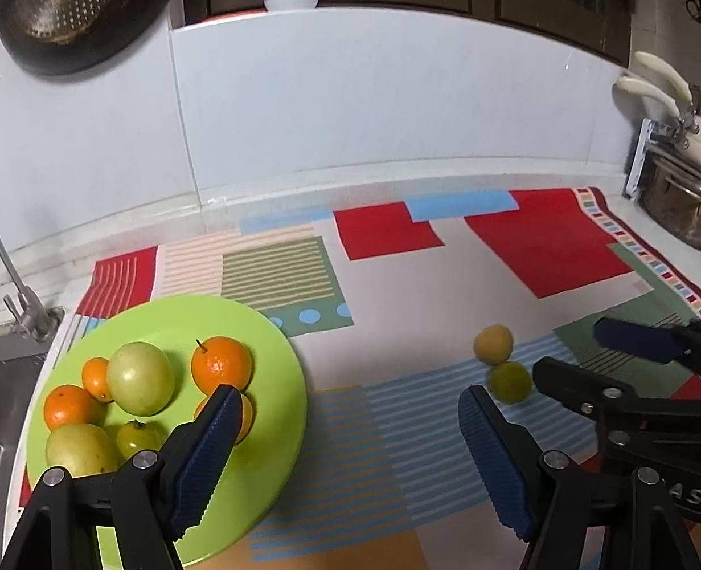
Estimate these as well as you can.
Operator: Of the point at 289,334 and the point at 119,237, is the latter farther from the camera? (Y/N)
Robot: Y.
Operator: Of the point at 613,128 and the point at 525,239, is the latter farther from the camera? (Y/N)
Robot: N.
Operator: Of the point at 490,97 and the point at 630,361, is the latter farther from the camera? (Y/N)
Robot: N.
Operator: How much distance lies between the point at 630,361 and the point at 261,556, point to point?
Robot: About 0.306 m.
